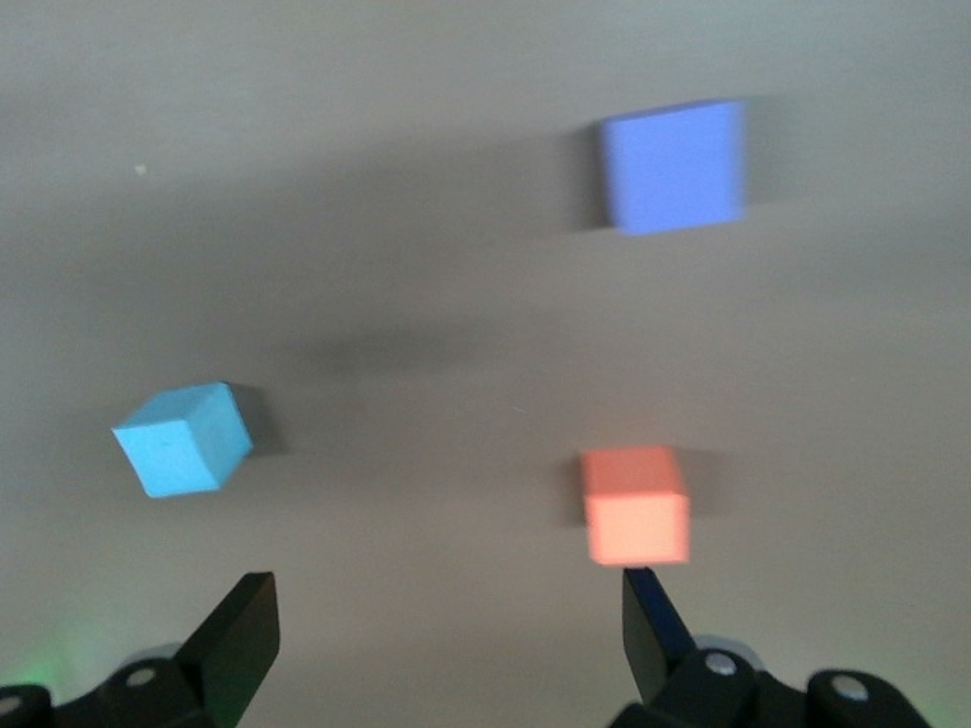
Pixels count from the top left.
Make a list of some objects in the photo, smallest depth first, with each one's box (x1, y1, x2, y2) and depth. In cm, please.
1. blue cube: [601, 102, 745, 235]; 30.4 cm
2. orange cube: [581, 446, 689, 567]; 40.6 cm
3. blue cube: [112, 382, 252, 497]; 41.8 cm

